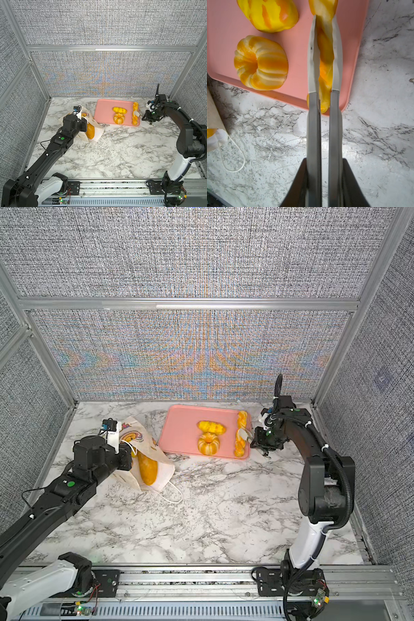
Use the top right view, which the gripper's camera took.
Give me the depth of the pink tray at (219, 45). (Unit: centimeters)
31.3 cm
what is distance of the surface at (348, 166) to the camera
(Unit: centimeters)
7.0 cm
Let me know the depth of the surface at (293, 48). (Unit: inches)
8.3 in
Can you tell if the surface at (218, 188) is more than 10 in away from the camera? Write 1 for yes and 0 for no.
1
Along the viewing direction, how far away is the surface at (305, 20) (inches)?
7.5 in
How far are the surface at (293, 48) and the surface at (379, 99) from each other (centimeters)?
16.6 cm
